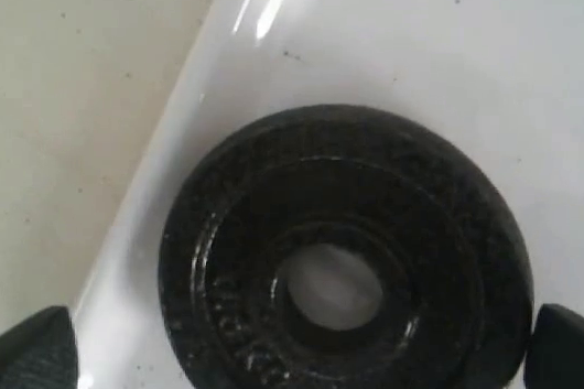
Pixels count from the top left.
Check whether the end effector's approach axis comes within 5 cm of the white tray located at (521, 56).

no

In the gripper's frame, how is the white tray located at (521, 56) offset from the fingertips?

right by 4.9 cm, up by 5.9 cm, forward by 2.2 cm

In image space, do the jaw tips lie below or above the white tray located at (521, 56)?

below

